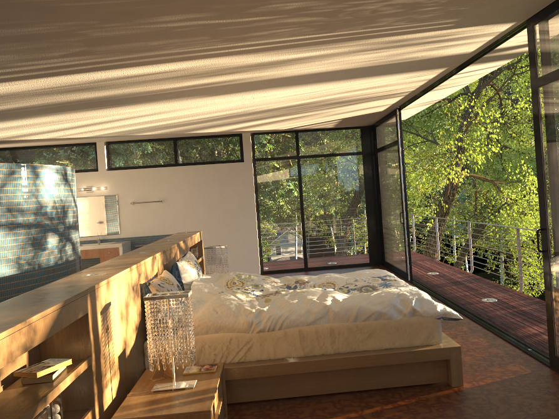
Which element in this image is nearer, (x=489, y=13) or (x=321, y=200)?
(x=489, y=13)

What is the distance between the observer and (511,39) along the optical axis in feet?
14.6

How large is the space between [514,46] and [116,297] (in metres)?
3.98

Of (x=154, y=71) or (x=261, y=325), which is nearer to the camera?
(x=154, y=71)

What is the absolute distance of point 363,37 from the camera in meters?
3.31

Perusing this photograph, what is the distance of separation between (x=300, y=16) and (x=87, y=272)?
1.98m

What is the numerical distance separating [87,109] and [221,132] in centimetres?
323

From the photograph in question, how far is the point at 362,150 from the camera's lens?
9.75 metres

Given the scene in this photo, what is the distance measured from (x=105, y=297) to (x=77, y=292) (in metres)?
0.37

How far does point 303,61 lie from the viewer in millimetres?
3610

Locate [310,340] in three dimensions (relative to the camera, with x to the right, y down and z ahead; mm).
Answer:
(211, 877, 3728)

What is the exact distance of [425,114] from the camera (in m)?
17.0

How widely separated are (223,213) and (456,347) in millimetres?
6380

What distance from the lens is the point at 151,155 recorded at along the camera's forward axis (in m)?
9.65

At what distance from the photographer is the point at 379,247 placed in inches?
385

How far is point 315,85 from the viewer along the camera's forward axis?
4.57m

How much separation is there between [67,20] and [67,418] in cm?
175

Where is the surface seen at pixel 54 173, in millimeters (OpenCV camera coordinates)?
(-1818, -292, 4607)

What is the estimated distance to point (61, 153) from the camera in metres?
9.62

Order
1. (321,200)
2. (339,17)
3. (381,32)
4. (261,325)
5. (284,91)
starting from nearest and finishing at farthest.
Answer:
(339,17) < (381,32) < (261,325) < (284,91) < (321,200)

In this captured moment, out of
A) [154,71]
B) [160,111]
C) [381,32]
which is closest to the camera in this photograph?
[154,71]

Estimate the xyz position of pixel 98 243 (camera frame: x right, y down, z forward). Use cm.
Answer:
(-302, 57, 949)

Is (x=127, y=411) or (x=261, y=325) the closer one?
(x=127, y=411)
